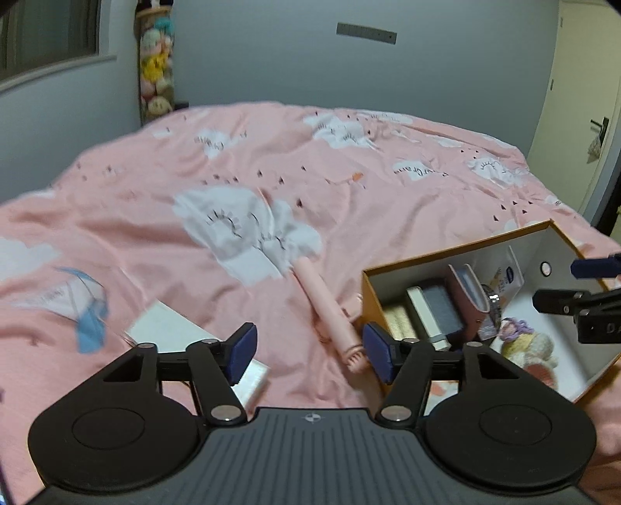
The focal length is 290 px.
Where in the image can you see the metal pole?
I don't see any metal pole in this image.
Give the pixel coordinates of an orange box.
x=462, y=253
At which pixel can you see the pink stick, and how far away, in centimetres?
x=330, y=317, 32.5 centimetres
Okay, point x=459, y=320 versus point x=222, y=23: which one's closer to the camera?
Point x=459, y=320
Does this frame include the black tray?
Nope
